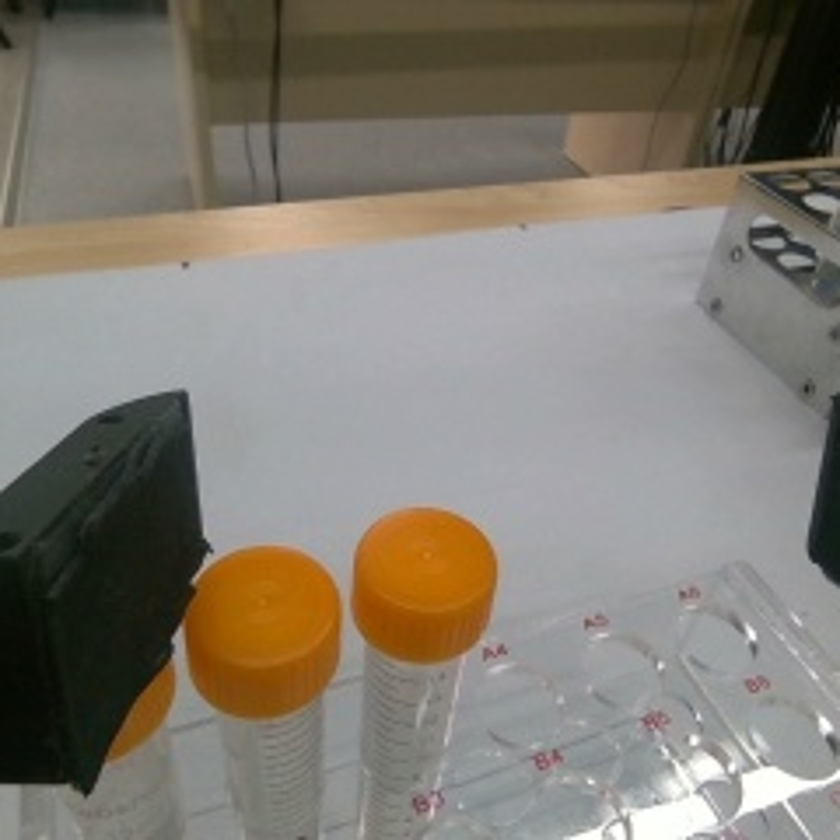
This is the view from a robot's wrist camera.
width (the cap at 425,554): 0.02 m.
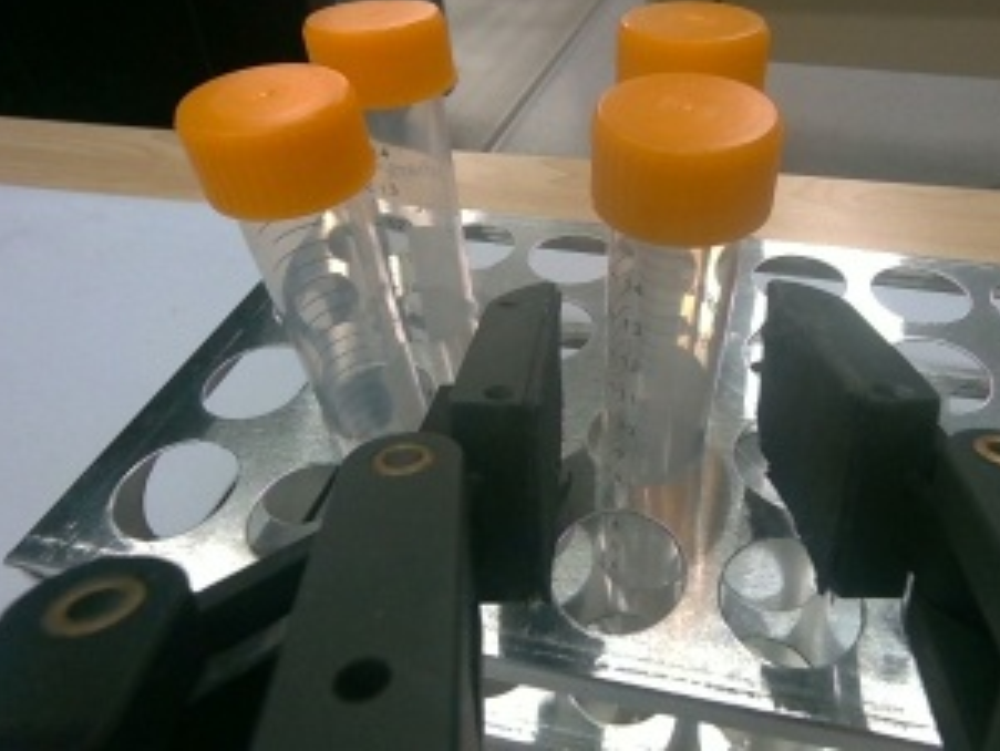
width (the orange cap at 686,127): 0.02 m.
